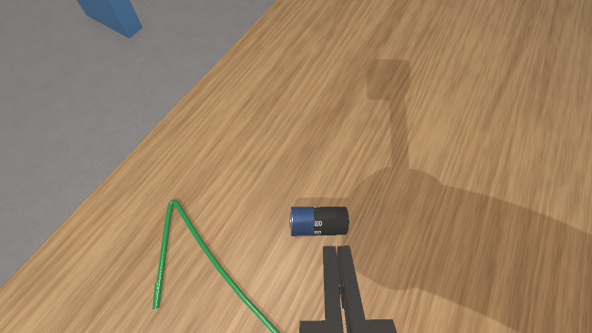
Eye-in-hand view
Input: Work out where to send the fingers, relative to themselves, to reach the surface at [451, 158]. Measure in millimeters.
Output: right: 141 mm / up: 29 mm / forward: 153 mm
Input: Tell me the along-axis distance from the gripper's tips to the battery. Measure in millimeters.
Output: 57 mm
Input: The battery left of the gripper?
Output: yes
